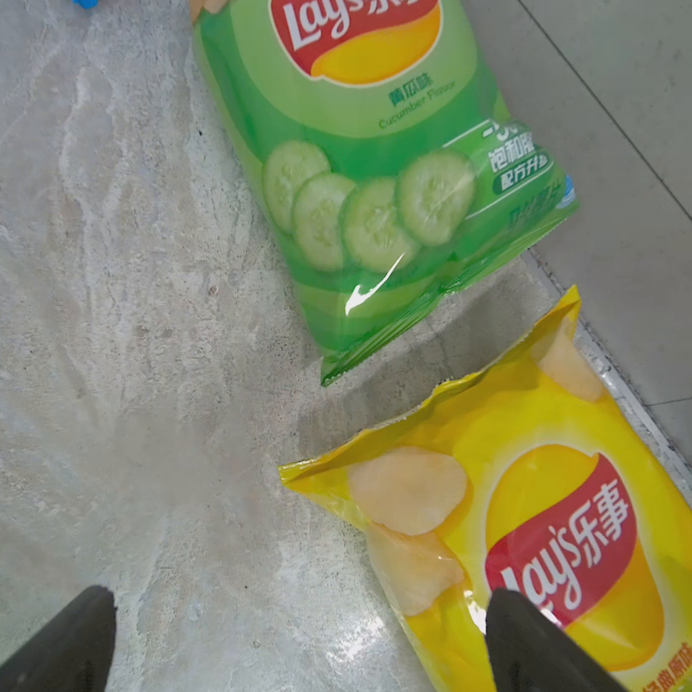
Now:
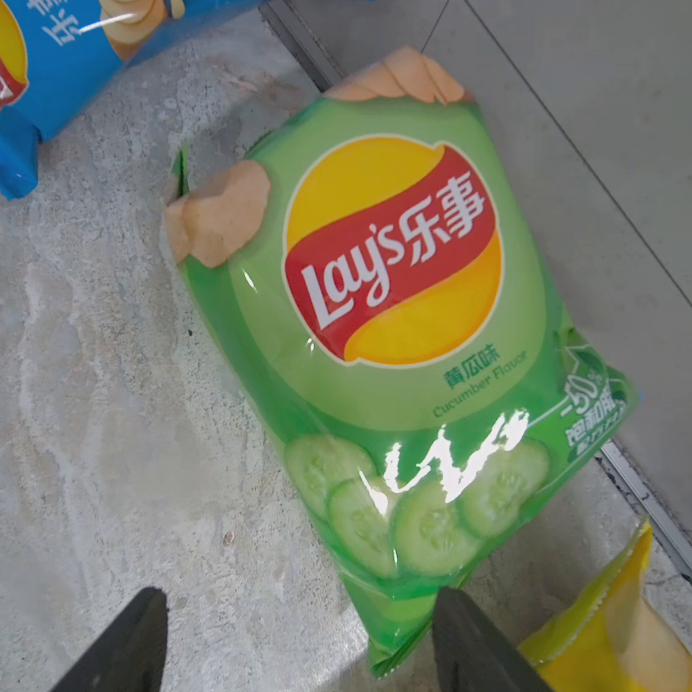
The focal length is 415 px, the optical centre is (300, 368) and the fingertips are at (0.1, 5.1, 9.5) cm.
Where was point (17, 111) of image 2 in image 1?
out of view
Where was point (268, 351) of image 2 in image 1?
[253, 70]
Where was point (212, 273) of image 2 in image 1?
[217, 16]
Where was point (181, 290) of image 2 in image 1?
[196, 100]
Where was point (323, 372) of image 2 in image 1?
[294, 84]
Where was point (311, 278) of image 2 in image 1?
[290, 12]
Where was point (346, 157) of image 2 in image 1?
out of view
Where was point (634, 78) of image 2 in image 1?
out of view
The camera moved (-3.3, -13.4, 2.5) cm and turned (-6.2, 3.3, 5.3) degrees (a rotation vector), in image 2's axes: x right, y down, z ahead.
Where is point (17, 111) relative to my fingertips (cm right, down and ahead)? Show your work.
Same point in image 1: out of view, so can't triangulate
Estimated depth ≈ 16.4 cm
Right of the camera ≈ -11.2 cm
Down from the camera ≈ -9.5 cm
From the fingertips = (right, down, depth) - fingertips = (-11.2, -9.5, 16.4) - (0.1, 5.1, 9.5) = (-11.3, -14.6, 6.9) cm
Would the fingertips close on that exact spot? no
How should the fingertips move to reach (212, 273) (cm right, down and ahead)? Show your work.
Same point in image 1: (217, 16)
Lens distortion: small, but non-square pixels can throw off triangulation
Estimated depth ≈ 14.6 cm
Right of the camera ≈ -3.1 cm
Down from the camera ≈ -3.1 cm
From the fingertips = (right, down, depth) - fingertips = (-3.1, -3.1, 14.6) - (0.1, 5.1, 9.5) = (-3.2, -8.2, 5.1) cm
Would the fingertips close on that exact spot? no
